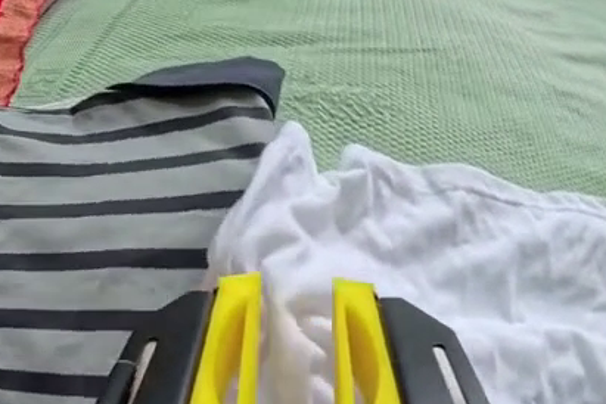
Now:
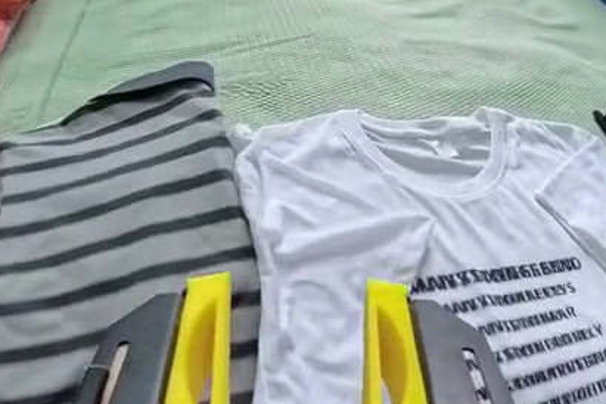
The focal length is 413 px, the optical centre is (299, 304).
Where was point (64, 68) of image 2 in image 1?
[117, 28]
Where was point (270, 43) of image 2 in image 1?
[377, 49]
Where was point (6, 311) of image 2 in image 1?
out of view
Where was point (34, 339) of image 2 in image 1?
out of view
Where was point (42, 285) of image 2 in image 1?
out of view
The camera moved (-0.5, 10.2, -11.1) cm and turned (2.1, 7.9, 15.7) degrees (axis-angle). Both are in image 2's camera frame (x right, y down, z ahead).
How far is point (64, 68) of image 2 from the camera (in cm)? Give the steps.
Match in image 1: (117, 28)
Lens distortion: too large to triangulate
Estimated depth ≈ 46.9 cm
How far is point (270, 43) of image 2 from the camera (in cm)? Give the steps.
Match in image 1: (377, 49)
Lens distortion: too large to triangulate
Estimated depth ≈ 50.5 cm
